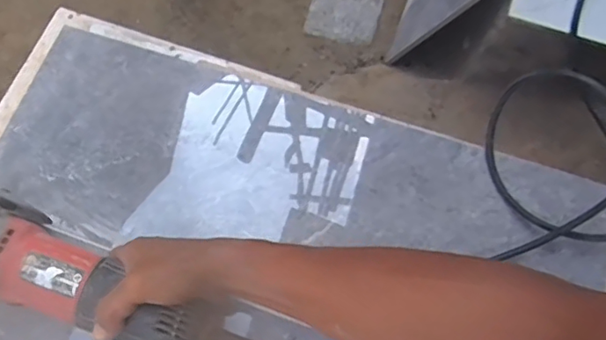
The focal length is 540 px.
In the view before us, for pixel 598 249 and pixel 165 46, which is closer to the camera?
pixel 598 249

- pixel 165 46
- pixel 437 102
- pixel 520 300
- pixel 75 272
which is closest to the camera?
pixel 520 300

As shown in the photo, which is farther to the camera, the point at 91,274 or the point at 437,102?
the point at 437,102

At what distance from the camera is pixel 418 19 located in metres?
0.831

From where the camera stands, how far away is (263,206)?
0.527m

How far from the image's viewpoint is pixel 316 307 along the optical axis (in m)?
0.374

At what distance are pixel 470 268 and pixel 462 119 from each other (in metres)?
0.435

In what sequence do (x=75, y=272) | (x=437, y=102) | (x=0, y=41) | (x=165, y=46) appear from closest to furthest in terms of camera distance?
1. (x=75, y=272)
2. (x=165, y=46)
3. (x=437, y=102)
4. (x=0, y=41)

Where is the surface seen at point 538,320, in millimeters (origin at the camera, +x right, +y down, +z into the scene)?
(124, 80, 307)

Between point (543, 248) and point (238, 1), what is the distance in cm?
60.9

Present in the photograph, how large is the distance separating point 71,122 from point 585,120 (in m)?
0.551

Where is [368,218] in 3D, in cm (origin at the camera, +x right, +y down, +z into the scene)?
(6.0, 4.6, 52.8)

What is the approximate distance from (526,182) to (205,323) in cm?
33.6

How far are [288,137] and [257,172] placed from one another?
0.157 ft

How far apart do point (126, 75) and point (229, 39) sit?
0.326 meters

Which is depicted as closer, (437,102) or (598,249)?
(598,249)

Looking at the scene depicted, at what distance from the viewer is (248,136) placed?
0.551m

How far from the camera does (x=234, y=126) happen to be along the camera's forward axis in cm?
55.3

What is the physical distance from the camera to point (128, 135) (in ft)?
1.793

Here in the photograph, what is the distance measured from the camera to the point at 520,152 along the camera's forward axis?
679 millimetres

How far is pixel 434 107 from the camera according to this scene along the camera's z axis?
75.5 cm

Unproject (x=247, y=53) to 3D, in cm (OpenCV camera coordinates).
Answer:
(-9.1, -18.8, 86.1)

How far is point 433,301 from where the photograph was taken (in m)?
0.336
